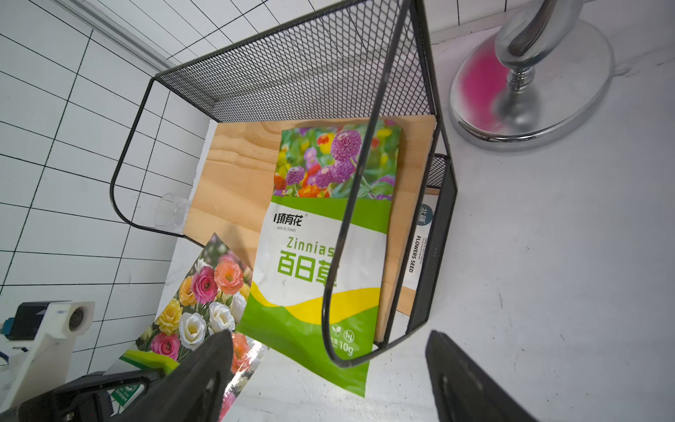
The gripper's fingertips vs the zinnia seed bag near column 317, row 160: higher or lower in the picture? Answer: lower
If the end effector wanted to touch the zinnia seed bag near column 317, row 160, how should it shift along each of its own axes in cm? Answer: 1.3 cm left, 3.3 cm up, 13.9 cm forward
